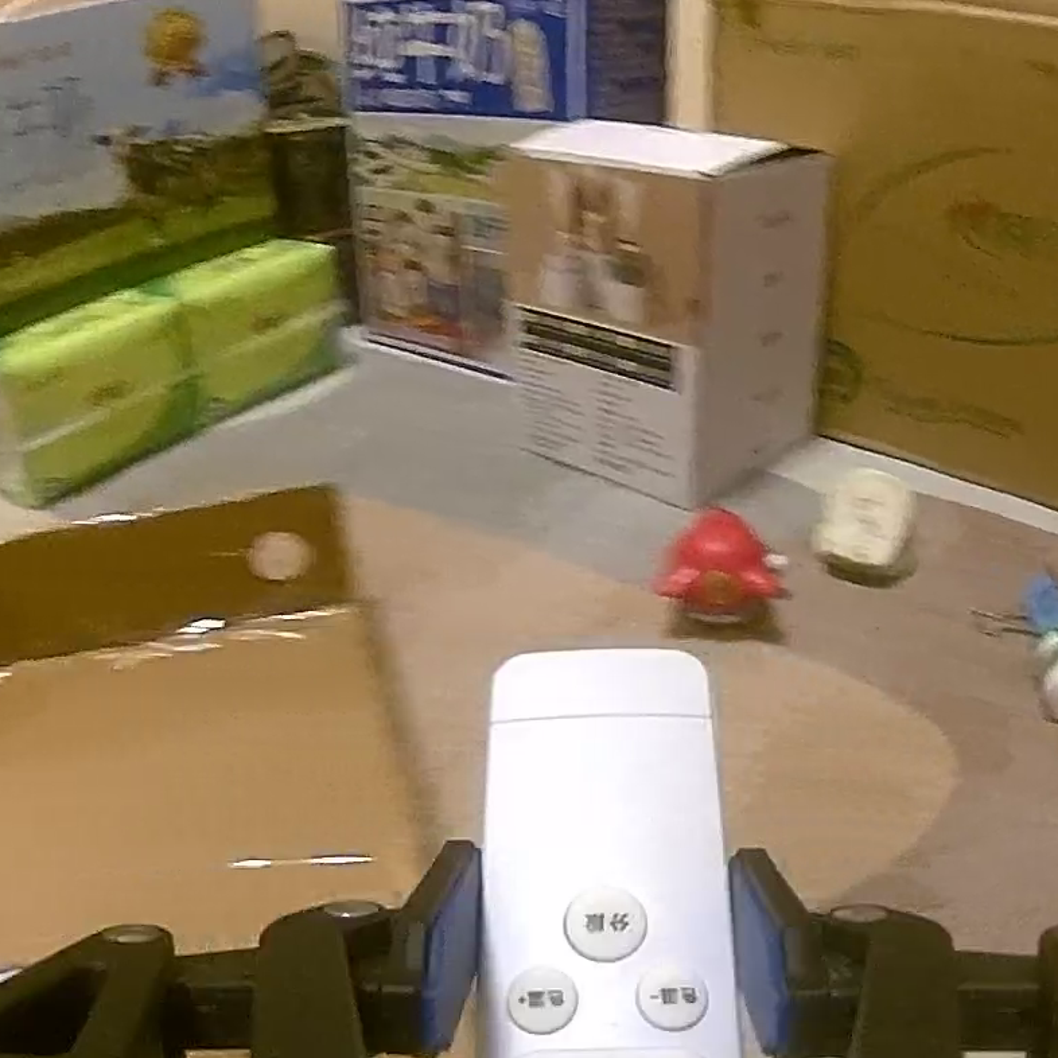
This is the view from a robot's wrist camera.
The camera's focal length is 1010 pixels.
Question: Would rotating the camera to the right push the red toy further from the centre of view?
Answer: no

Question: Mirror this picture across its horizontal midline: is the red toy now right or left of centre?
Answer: right

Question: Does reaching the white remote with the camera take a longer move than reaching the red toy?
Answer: no

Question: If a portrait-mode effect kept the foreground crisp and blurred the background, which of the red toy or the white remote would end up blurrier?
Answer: the red toy

